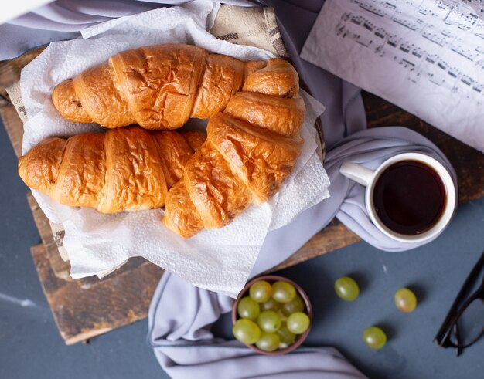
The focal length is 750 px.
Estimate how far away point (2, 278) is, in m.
0.720
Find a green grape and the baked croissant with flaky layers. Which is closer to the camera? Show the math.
Green grape: at (246, 331), depth ≈ 63.3 cm
Baked croissant with flaky layers: at (154, 87), depth ≈ 52.9 cm
Comparison: 52.9 < 63.3
Answer: baked croissant with flaky layers
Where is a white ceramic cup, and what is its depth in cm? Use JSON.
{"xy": [373, 177], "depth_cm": 56.3}
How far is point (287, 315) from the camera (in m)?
0.655
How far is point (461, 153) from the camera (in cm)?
63.1
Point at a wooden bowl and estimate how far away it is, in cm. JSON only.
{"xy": [306, 310], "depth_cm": 66.2}
